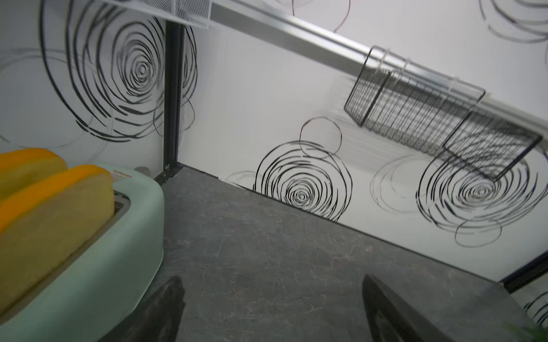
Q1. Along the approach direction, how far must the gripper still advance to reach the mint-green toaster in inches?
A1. 2.2

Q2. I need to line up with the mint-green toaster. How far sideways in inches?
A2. 6.7 left

